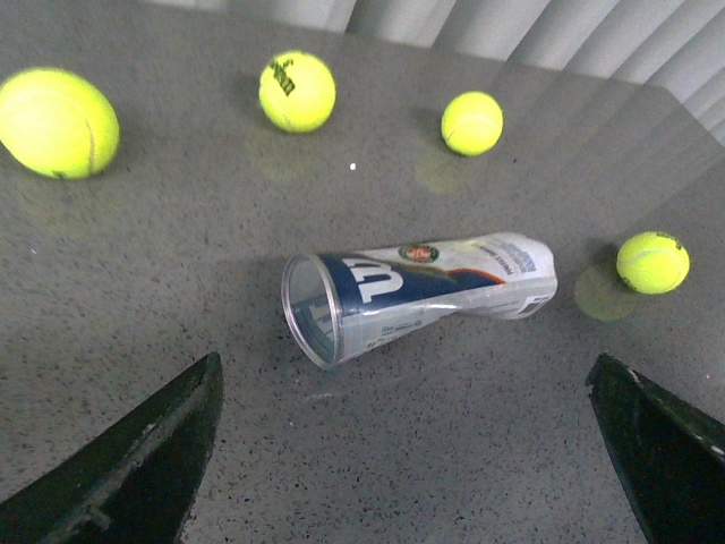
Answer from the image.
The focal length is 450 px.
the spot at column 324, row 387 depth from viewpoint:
11.7 inches
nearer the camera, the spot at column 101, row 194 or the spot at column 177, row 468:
the spot at column 177, row 468
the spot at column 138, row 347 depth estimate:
10.4 inches
